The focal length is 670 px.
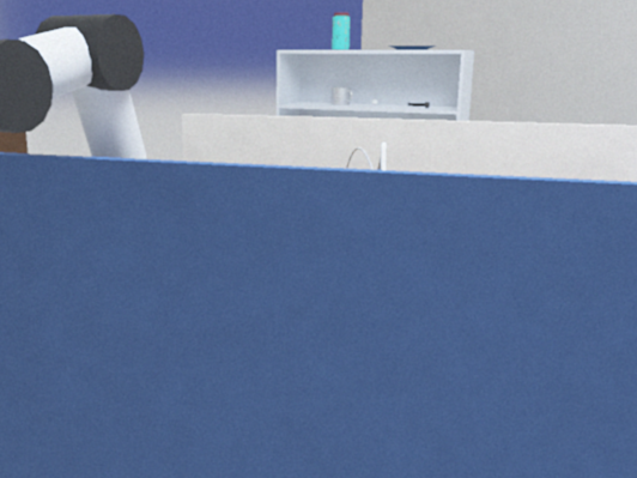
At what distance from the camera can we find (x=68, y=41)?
0.821 meters

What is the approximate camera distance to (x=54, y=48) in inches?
31.27

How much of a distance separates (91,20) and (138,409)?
0.556m

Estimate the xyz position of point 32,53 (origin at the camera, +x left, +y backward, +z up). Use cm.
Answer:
(31.9, -72.4, 20.7)

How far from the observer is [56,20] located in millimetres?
878

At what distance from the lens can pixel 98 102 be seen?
903 millimetres

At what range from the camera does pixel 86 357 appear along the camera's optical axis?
0.978 m

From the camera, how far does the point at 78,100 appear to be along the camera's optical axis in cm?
90.8

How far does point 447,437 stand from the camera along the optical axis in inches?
35.08

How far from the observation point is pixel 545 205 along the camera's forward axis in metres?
0.792

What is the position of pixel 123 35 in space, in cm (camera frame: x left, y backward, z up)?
(26.3, -88.5, 27.6)

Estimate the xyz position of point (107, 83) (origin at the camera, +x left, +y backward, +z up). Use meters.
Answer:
(0.280, -0.865, 0.206)

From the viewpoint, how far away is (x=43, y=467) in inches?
41.30
